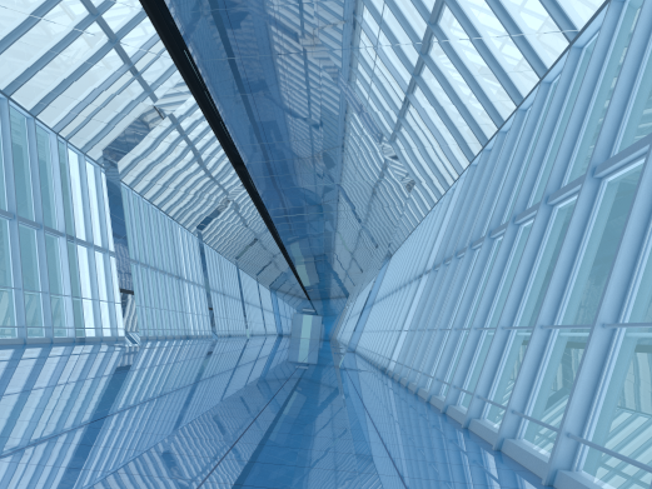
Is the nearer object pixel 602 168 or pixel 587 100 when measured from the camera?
pixel 602 168

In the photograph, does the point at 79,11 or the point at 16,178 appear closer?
the point at 79,11

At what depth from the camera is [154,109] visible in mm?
16719

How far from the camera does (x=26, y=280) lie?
36.5m

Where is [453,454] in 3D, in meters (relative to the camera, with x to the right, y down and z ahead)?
(0.92, 1.43, 8.10)

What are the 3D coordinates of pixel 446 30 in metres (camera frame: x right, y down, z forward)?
(1.37, -2.41, 11.94)

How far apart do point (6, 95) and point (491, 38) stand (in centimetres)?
1178

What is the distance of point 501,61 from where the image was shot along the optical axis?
13.7 meters

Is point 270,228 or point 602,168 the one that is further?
point 270,228

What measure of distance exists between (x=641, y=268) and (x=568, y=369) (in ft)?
125

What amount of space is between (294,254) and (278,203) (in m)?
18.0

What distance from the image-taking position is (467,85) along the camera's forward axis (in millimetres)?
15031

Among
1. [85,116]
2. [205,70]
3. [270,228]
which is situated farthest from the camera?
[270,228]

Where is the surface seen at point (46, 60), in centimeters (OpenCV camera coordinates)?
(-401, -262, 1530)

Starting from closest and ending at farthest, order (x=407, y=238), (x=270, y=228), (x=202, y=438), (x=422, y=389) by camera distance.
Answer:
(x=202, y=438) < (x=422, y=389) < (x=407, y=238) < (x=270, y=228)

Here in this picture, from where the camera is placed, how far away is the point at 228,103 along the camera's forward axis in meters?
14.8

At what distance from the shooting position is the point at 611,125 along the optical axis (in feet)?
29.5

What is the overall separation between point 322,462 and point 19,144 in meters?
33.8

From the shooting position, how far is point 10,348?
18.3 meters

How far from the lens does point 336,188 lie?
82.4 feet

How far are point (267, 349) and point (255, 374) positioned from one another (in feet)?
66.4

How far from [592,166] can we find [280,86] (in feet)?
19.9

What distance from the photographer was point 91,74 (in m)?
15.3
